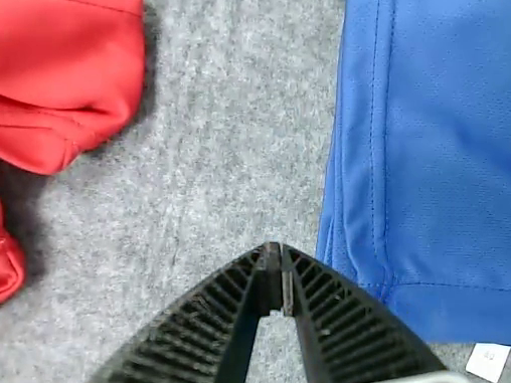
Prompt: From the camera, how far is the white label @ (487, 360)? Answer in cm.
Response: 19.3

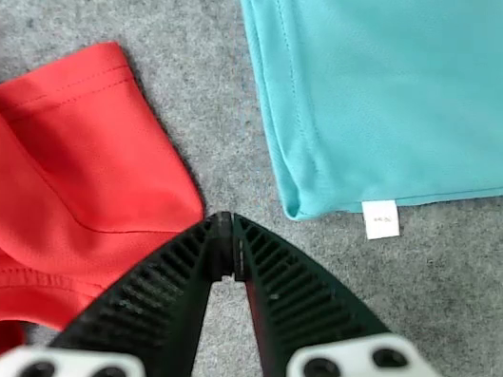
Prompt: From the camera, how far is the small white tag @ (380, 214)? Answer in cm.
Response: 21.2

